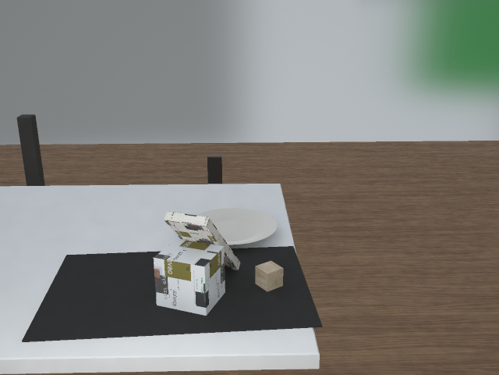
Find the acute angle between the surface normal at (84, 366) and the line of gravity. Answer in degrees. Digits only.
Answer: 90
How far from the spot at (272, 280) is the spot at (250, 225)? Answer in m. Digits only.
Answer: 0.264
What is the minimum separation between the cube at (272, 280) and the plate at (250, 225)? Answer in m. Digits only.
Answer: 0.112
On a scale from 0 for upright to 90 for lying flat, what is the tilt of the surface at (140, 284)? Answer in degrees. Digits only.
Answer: 90
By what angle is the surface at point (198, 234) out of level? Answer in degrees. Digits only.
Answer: 47
